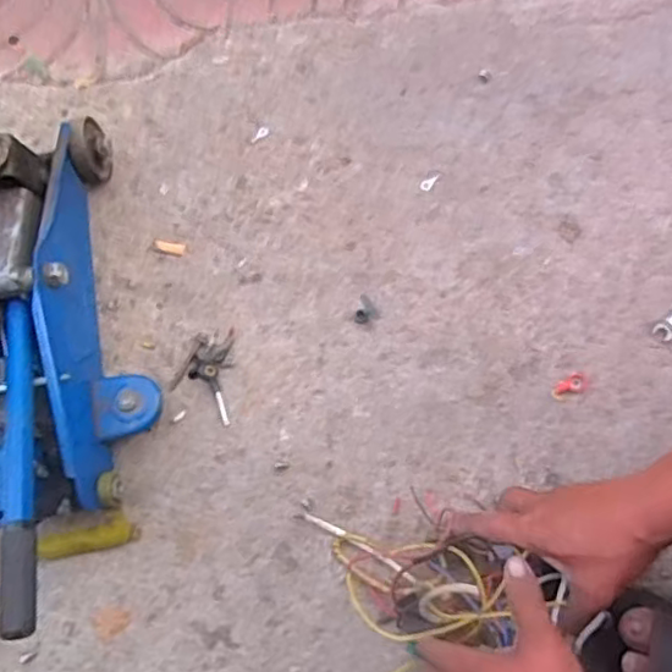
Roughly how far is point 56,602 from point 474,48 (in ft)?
2.214

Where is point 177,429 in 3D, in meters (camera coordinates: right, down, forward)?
(-0.146, 0.087, 0.699)

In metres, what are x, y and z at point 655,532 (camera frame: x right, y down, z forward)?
(0.213, 0.130, 0.462)

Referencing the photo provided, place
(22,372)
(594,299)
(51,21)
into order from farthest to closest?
(51,21) > (594,299) > (22,372)

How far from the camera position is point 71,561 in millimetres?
684

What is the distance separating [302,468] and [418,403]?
0.123 m

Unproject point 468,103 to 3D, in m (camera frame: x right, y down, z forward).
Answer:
(0.139, -0.241, 0.733)

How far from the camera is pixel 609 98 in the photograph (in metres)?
0.725

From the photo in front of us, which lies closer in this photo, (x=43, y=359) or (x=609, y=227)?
(x=43, y=359)

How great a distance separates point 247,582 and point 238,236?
327mm

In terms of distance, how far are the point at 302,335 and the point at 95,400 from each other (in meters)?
0.192

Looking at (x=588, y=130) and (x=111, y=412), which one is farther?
(x=588, y=130)

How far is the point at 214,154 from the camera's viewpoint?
2.464ft

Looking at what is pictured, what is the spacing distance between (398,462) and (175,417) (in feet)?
0.707

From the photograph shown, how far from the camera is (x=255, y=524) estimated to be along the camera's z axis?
66.6 cm

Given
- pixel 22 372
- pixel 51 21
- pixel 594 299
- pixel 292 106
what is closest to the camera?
pixel 22 372

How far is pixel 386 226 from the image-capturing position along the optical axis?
71.2 centimetres

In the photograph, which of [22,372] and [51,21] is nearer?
[22,372]

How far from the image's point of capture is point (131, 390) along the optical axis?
656 millimetres

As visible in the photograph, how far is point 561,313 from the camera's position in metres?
0.674

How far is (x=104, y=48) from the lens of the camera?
0.839 m

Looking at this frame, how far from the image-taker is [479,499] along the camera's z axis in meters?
0.650

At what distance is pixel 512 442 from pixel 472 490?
0.057 m
